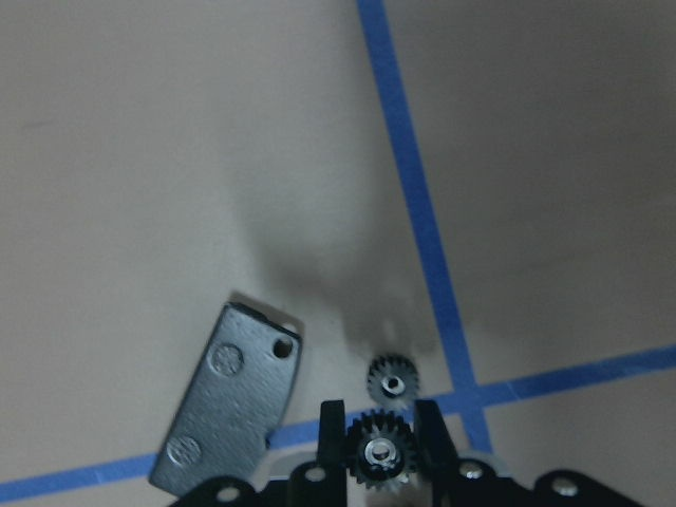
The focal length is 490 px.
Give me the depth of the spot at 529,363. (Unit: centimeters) 21.5
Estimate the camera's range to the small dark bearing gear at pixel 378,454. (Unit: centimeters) 14.7
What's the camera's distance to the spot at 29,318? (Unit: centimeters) 22.2
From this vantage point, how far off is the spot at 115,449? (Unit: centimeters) 23.5
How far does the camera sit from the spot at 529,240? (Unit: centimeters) 20.6
